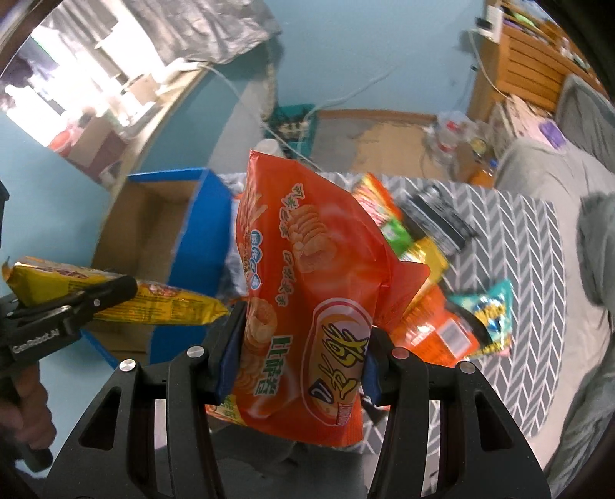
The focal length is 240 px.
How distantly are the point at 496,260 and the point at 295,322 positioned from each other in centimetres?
30.6

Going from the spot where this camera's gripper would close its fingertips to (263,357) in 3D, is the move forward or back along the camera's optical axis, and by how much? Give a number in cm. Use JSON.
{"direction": "back", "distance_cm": 4.5}

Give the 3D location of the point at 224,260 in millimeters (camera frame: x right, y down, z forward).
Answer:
(-111, 18, 344)

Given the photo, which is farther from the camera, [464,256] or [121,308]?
[464,256]

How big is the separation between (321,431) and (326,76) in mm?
1371

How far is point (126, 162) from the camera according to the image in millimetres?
509

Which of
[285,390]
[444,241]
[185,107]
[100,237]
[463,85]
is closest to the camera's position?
[285,390]

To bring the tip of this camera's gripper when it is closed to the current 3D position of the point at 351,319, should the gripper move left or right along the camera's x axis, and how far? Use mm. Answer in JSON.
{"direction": "right", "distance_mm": 18}

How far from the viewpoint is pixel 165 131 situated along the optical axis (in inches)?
22.76

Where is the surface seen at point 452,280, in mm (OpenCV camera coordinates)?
(193, 40, 247)

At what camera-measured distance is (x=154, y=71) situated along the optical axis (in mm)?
691

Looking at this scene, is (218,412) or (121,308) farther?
(121,308)

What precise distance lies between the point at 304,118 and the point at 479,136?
952mm

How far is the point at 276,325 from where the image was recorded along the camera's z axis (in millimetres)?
86

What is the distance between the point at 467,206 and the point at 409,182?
3.72 inches

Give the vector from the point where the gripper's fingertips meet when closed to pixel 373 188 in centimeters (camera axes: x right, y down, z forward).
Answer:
(9.0, -10.8, 13.6)

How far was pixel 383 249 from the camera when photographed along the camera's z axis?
9.3cm

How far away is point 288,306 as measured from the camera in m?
0.09

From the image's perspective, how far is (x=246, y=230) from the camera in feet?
0.30

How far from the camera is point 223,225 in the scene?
330mm

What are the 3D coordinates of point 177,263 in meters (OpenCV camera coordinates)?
(-0.140, 0.018, 0.246)

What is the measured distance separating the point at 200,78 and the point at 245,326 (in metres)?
0.91

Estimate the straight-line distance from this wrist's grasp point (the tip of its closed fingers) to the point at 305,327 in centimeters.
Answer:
4.3

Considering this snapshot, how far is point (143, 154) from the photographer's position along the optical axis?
1.688ft

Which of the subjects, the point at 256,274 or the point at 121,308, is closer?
the point at 256,274

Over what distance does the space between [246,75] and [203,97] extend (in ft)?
1.27

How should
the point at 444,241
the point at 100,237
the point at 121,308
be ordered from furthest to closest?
1. the point at 100,237
2. the point at 444,241
3. the point at 121,308
